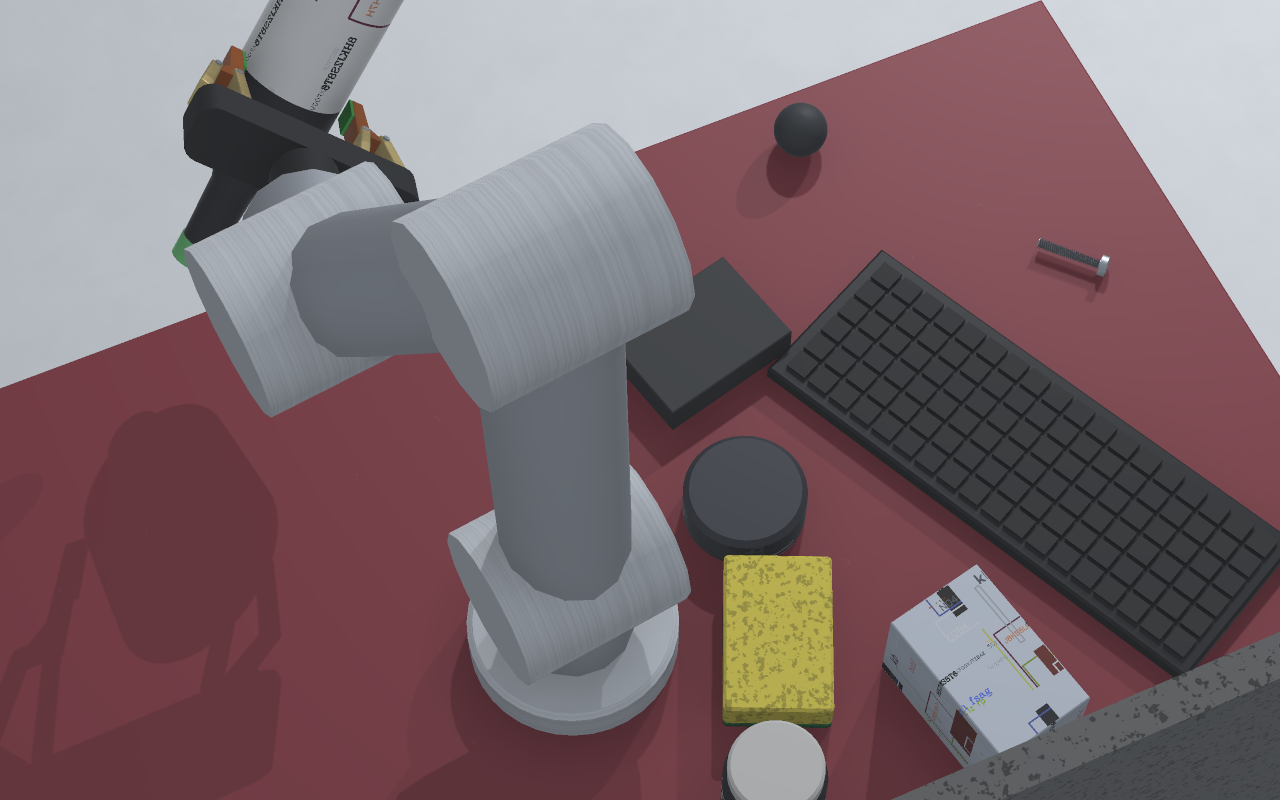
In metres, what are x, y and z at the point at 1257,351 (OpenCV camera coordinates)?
(0.440, -0.035, 1.820)

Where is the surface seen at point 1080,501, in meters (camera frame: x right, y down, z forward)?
(0.301, 0.069, 1.747)

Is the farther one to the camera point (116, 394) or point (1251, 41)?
point (1251, 41)

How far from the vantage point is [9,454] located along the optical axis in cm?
178.9

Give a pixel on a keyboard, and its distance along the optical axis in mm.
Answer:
[1032, 464], 1761 mm

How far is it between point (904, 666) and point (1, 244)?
1.498m

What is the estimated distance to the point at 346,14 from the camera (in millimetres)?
1643

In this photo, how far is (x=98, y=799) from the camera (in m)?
1.670

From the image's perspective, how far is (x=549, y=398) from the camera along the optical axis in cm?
133.3

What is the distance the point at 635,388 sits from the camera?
181.0 cm

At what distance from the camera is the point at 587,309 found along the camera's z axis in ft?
4.113

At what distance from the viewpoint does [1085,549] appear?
1.730 m

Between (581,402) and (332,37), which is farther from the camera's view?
(332,37)

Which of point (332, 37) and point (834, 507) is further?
point (834, 507)

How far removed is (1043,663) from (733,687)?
20.1 cm

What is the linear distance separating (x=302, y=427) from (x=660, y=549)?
0.341 meters

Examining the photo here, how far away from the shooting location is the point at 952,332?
181.0cm

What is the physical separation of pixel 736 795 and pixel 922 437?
1.094ft
